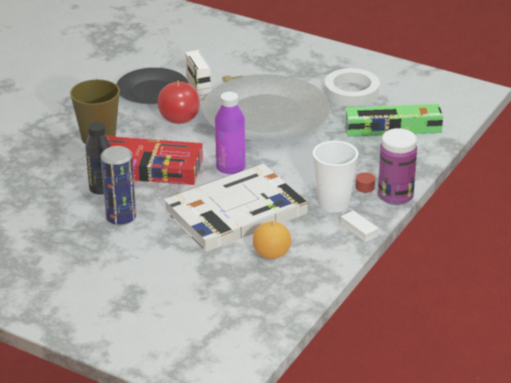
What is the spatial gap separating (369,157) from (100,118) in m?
0.501

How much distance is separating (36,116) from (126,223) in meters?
0.415

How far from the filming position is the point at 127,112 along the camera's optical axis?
2.703m

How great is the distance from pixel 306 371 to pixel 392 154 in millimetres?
1131

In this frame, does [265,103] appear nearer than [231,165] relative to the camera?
No

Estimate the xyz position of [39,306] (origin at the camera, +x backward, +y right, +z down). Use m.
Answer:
(-2.221, -0.345, 0.183)

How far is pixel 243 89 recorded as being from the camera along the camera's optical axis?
275.3 centimetres

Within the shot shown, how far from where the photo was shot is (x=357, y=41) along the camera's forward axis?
475.9 cm

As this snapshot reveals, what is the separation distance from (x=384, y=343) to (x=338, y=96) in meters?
0.960

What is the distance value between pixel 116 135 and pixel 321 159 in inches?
17.22

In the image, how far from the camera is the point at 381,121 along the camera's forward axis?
2.611 metres

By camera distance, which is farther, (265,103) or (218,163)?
(265,103)

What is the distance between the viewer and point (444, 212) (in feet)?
12.899

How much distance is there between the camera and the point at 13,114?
8.859 feet

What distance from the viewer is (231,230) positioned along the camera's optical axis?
234.5cm

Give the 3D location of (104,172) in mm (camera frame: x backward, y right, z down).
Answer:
(-2341, -253, -32)

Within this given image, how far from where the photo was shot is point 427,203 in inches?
156.19

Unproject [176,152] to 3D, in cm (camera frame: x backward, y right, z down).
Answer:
(-252.3, -14.4, -7.0)

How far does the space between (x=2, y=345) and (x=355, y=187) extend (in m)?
1.339

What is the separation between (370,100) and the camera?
8.930ft
